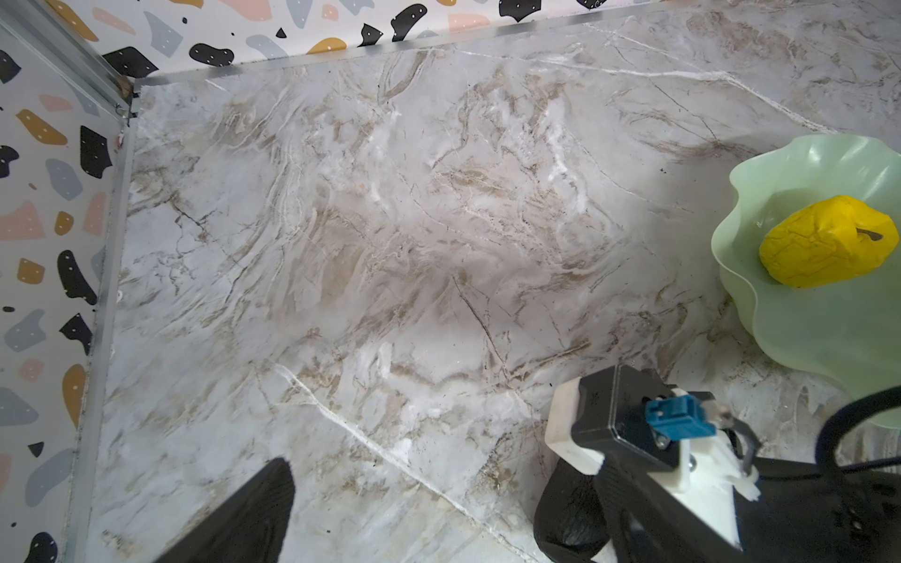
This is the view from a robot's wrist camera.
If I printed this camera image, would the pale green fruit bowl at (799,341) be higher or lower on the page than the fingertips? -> higher
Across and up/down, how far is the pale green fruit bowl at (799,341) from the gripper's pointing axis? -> right 31.9 cm; down 7.7 cm
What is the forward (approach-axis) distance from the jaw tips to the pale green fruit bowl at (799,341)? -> 16.9 cm
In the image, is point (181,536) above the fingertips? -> no
